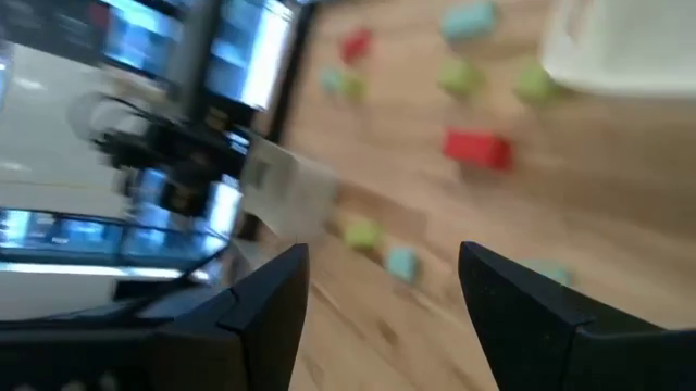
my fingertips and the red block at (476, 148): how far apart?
26 centimetres.

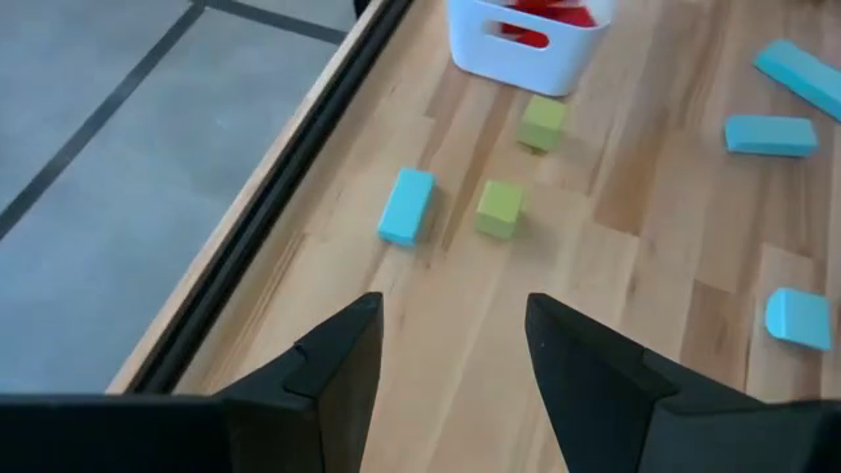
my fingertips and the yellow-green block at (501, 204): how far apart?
21 centimetres.

